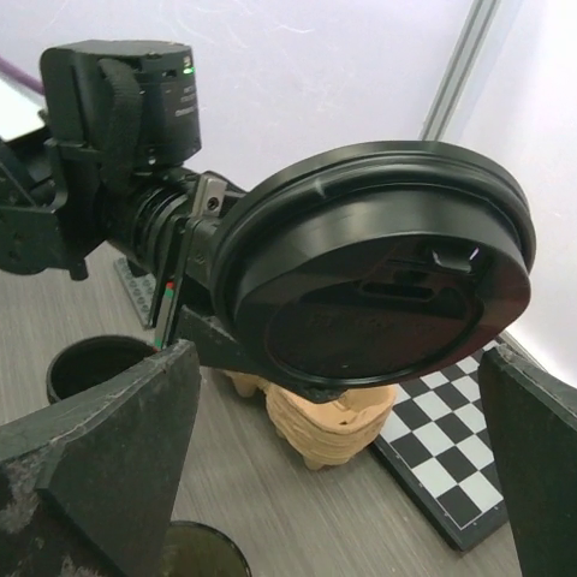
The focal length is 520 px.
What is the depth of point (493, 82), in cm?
84.6
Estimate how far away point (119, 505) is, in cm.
9.8
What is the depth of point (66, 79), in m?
0.244
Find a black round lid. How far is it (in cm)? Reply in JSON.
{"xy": [374, 249], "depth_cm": 11.4}
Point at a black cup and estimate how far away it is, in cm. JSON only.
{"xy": [105, 355], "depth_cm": 42.0}
